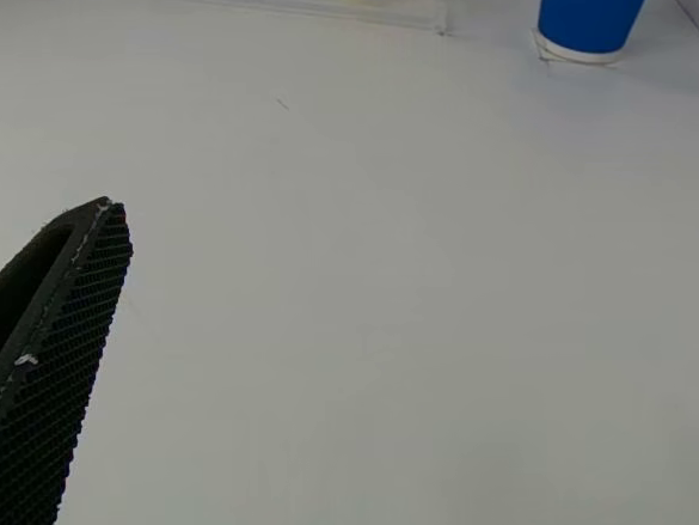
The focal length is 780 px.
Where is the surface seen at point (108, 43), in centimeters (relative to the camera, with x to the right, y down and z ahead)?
(-14.1, -12.8, 45.3)

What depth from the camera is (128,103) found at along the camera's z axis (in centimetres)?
40.7

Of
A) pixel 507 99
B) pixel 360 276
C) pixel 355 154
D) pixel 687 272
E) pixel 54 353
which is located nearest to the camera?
pixel 54 353

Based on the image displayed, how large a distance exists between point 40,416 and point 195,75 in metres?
0.364

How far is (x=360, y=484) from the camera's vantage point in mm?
247

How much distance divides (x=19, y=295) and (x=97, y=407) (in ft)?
0.545

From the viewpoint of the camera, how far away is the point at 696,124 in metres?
0.457

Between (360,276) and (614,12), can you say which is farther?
(614,12)

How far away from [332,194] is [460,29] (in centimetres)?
21.9

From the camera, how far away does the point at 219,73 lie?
44.0cm

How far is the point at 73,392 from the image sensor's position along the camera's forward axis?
0.105 metres

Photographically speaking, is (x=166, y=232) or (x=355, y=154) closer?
(x=166, y=232)

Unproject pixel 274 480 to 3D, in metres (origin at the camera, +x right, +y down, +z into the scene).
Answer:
(-0.024, 0.068, 0.245)

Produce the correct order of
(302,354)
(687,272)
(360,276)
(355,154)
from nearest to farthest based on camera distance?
(302,354) → (360,276) → (687,272) → (355,154)

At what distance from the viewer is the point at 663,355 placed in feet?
0.999

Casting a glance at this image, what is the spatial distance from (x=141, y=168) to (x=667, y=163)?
10.85 inches

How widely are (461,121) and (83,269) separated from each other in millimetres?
343

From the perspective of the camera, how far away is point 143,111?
1.320ft

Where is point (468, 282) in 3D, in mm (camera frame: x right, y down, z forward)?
(50, 8, 327)

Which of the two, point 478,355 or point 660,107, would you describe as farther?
point 660,107

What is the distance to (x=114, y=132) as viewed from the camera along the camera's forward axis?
1.259ft

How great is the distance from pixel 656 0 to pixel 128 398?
534 millimetres

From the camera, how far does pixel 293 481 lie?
0.245 meters
